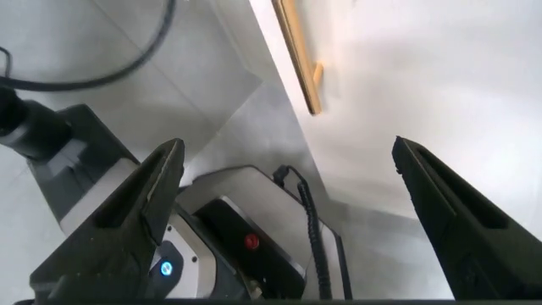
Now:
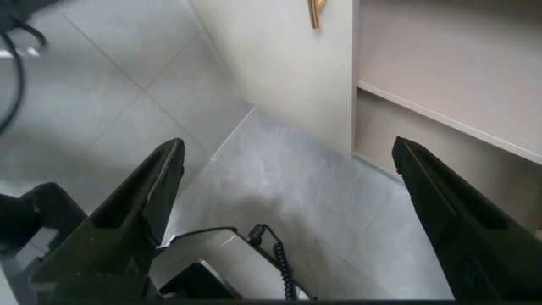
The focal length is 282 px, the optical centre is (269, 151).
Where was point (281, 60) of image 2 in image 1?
out of view
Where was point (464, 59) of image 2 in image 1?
out of view
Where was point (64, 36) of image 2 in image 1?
out of view
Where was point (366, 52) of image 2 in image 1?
out of view
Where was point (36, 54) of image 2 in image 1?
out of view
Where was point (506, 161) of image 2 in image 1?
out of view
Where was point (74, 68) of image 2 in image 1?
out of view
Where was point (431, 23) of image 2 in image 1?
out of view
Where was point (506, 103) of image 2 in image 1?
out of view
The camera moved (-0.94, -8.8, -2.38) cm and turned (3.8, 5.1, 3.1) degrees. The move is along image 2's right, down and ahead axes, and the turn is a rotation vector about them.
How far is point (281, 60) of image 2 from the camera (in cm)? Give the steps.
In image 1: out of view, so can't triangulate
Depth ≈ 54.5 cm
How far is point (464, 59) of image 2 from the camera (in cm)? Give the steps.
In image 1: out of view, so can't triangulate
Depth ≈ 44.3 cm
